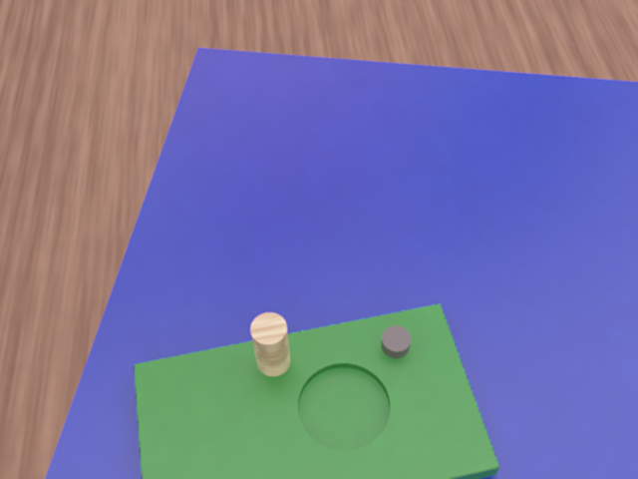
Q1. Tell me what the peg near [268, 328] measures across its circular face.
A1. 0.6 in

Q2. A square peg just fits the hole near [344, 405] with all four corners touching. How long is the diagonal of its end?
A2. 1.7 in

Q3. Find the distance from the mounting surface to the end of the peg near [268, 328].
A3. 1.3 in

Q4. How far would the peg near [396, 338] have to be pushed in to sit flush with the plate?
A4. 0.3 in

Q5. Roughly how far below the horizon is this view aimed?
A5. 54 degrees

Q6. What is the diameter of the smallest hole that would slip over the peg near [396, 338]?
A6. 0.6 in

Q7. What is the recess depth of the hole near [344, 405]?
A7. 0.2 in

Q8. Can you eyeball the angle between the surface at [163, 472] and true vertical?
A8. 90 degrees

